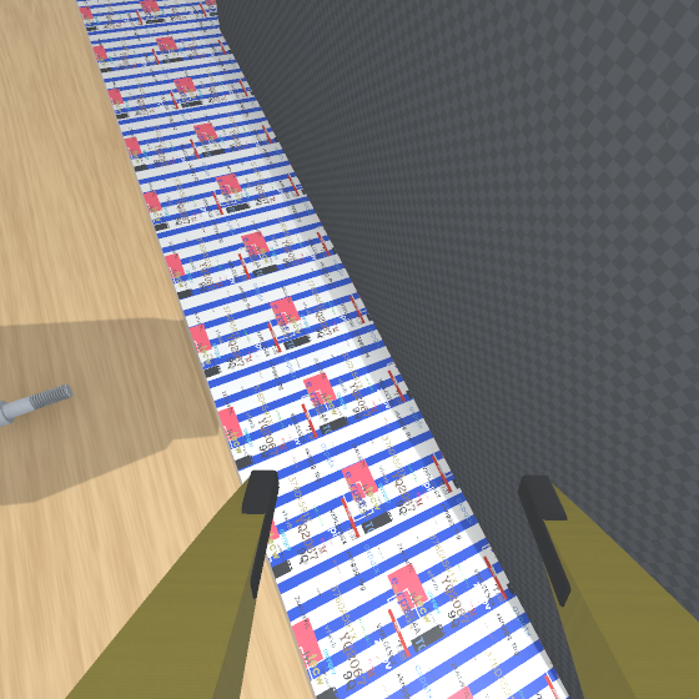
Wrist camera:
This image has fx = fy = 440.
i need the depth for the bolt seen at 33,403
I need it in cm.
17.0
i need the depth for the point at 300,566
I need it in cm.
78.4
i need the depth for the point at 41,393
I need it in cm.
17.2
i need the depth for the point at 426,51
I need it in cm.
53.5
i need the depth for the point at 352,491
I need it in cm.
85.0
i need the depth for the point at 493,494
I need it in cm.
75.5
